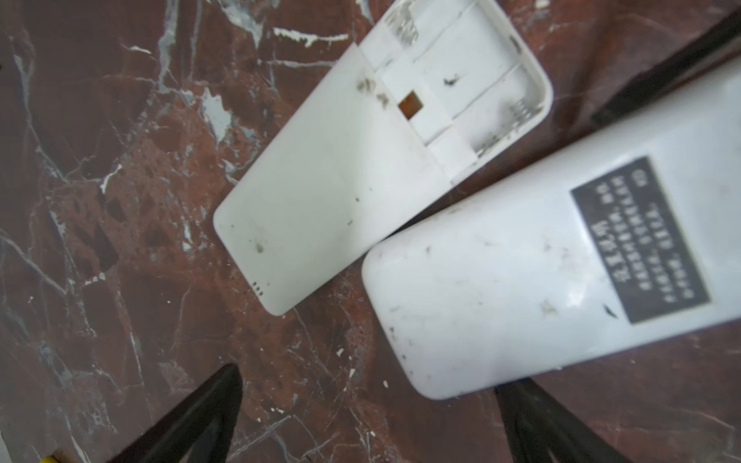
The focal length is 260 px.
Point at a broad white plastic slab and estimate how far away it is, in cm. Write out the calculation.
Position in the image: (356, 166)
Edge pixels: (224, 244), (513, 28)
Span in pixels = √((513 - 224)² + (244 - 28)²) = 361 px
Physical span ≈ 12.9 cm
Distance = focal length · physical span / span in pixels = 260 · 12.9 / 361 = 9.3 cm
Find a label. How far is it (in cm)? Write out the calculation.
Position in the image: (621, 201)
Edge pixels: (608, 173), (671, 312)
Span in pixels = √((671 - 608)² + (312 - 173)²) = 153 px
Physical span ≈ 3.8 cm
Distance = focal length · physical span / span in pixels = 260 · 3.8 / 153 = 6.5 cm
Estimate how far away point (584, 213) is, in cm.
6.9
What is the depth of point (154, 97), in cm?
13.1
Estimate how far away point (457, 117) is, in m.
0.081
